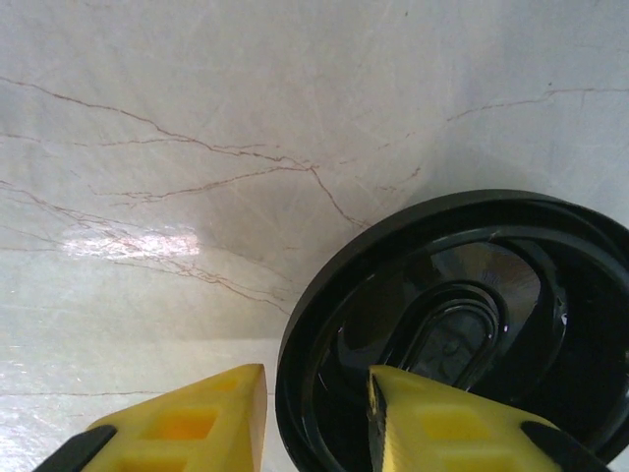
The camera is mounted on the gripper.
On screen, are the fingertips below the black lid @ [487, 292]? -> yes
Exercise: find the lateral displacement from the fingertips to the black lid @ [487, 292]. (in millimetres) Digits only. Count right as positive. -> 43
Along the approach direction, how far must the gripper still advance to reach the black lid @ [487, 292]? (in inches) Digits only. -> 0.5
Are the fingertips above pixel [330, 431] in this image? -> yes
